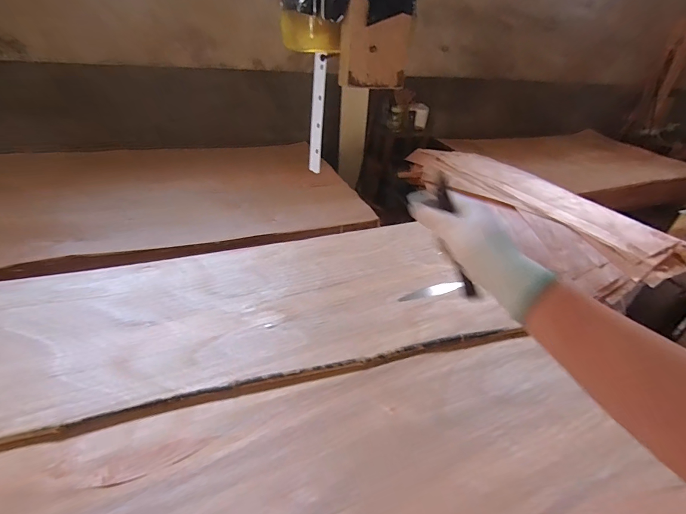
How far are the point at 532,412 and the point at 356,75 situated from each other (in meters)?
0.724

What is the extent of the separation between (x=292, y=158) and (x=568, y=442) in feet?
7.696

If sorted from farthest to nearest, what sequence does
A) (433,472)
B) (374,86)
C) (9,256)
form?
1. (9,256)
2. (433,472)
3. (374,86)

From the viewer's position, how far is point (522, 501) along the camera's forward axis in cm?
57.2

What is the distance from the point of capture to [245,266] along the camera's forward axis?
3.329ft

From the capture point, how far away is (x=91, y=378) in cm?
68.3

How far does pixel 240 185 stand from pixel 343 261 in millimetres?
1452

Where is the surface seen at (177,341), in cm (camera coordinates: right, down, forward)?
(-36.4, 18.6, 76.6)

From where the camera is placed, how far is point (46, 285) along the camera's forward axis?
2.943 feet

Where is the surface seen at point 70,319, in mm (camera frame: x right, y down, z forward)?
(-616, 141, 791)

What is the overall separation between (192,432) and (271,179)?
6.484ft

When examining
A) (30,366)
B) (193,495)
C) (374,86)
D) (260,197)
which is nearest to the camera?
(374,86)

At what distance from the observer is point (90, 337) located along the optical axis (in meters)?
0.757

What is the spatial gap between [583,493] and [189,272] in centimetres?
98.1

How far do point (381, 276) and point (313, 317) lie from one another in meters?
0.271

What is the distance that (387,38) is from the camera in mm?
308

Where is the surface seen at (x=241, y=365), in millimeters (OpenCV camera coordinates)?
(-212, 227, 728)

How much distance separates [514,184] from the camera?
1976mm

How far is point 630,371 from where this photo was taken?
0.877 ft

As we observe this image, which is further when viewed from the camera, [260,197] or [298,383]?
[260,197]

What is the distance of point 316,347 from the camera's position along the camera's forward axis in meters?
0.788

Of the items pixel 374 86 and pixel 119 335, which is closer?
pixel 374 86

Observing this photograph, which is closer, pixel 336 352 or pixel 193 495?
pixel 193 495
